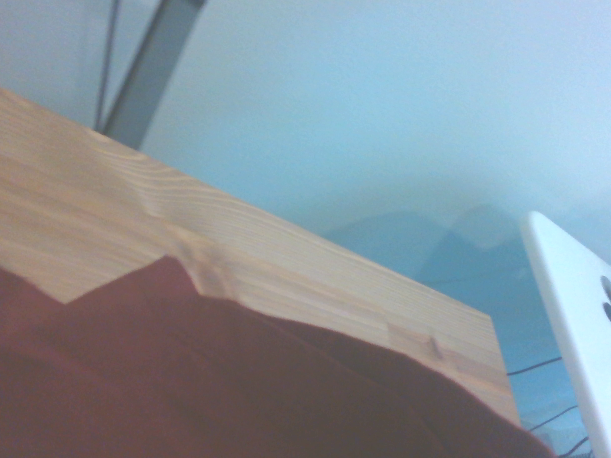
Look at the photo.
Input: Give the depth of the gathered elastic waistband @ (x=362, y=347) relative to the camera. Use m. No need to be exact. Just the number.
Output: can't see any gathered elastic waistband
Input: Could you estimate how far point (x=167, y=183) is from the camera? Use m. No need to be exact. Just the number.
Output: 0.37
